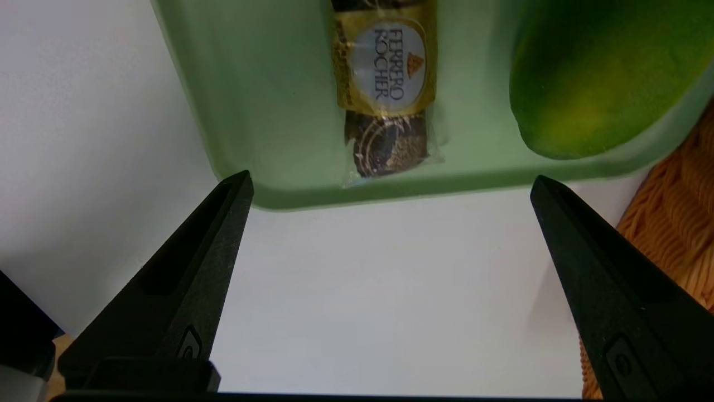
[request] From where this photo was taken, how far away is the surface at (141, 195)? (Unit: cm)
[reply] 21.0 cm
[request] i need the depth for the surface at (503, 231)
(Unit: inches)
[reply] 10.2 in
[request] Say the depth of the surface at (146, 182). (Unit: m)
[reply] 0.205 m
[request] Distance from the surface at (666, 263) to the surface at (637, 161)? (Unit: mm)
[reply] 64 mm
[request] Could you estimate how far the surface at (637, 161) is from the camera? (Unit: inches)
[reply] 8.8 in
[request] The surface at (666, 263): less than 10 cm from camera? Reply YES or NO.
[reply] NO
